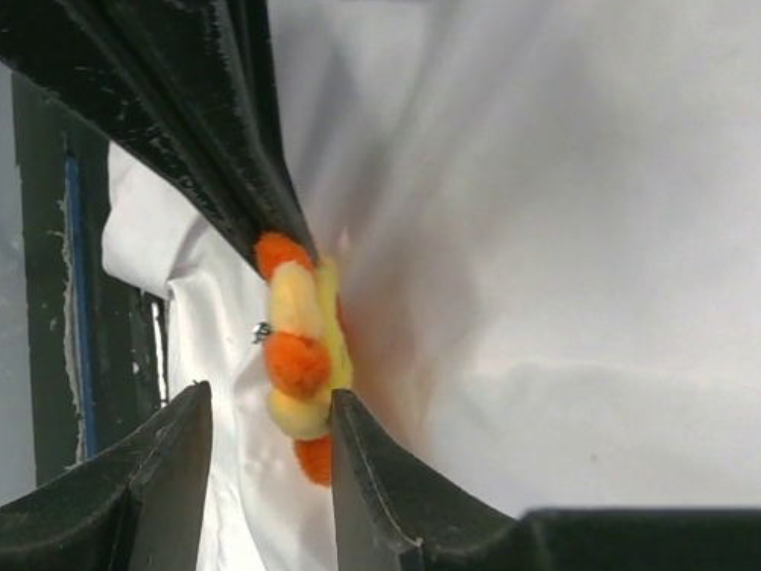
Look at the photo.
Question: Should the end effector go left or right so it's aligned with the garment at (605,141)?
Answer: right

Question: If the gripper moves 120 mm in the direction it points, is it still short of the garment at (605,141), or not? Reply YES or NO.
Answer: NO

